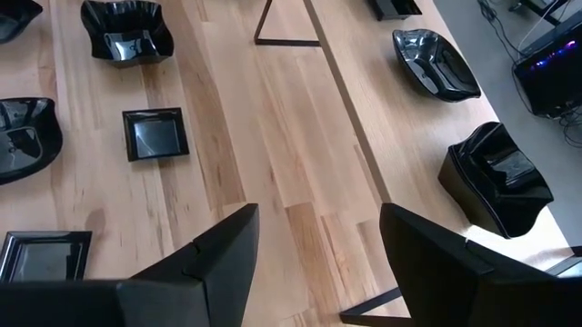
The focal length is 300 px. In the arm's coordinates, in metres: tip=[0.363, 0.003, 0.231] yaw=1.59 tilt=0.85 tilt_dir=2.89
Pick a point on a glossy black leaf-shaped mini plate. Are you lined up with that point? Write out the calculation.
Glossy black leaf-shaped mini plate: pixel (31, 135)
Spot straight below the gripper: (240, 274)
Error right in the picture: about -0.215 m
Error up in the picture: about 0.115 m
Picture right, in the arm's axes = (cos(yaw), sin(yaw)) = (cos(1.59), sin(1.59)) = (-0.019, 1.000)
Picture up, in the arm's axes = (-sin(yaw), cos(yaw)) = (-1.000, -0.019)
Move = error right * picture right + error up * picture up = -0.215 * (-0.019, 1.000) + 0.115 * (-1.000, -0.019) = (-0.111, -0.217) m
Goal = tip + move = (0.363, 0.003) + (-0.111, -0.217) = (0.252, -0.214) m
Length of the move = sqrt((-0.111)^2 + (-0.217)^2) = 0.244 m
Lined up (within 0.02 m)? 0.244 >= 0.02, so no
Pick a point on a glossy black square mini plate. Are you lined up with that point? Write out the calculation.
Glossy black square mini plate: pixel (156, 140)
Spot straight below the gripper: (240, 274)
Error right in the picture: about -0.108 m
Error up in the picture: about 0.138 m
Picture right, in the arm's axes = (cos(yaw), sin(yaw)) = (cos(1.59), sin(1.59)) = (-0.019, 1.000)
Picture up, in the arm's axes = (-sin(yaw), cos(yaw)) = (-1.000, -0.019)
Move = error right * picture right + error up * picture up = -0.108 * (-0.019, 1.000) + 0.138 * (-1.000, -0.019) = (-0.136, -0.111) m
Goal = tip + move = (0.363, 0.003) + (-0.136, -0.111) = (0.227, -0.108) m
Length of the move = sqrt((-0.136)^2 + (-0.111)^2) = 0.176 m
Lined up (within 0.02 m)? 0.176 >= 0.02, so no
